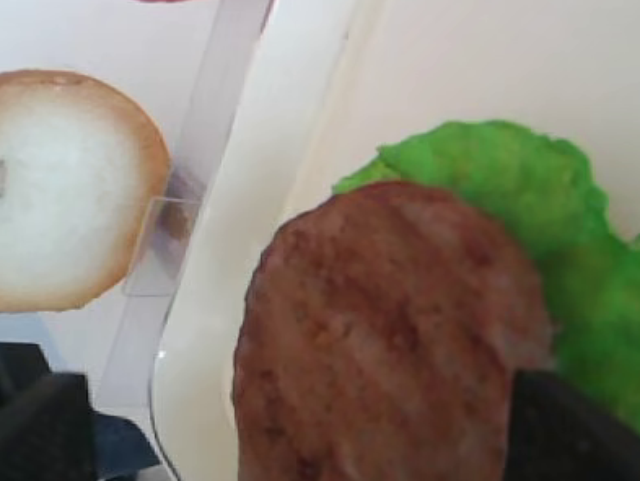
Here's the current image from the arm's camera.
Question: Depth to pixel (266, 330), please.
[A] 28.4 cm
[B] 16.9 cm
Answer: B

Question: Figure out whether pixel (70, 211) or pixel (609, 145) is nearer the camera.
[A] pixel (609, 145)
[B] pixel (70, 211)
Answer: A

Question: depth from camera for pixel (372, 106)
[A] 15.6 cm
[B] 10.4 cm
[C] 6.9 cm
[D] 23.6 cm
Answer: D

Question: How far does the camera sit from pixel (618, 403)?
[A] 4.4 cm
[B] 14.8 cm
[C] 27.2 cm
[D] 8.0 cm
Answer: B

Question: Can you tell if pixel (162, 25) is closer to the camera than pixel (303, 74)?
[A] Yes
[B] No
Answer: B

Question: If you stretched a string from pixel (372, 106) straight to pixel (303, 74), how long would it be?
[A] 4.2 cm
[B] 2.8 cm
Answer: B

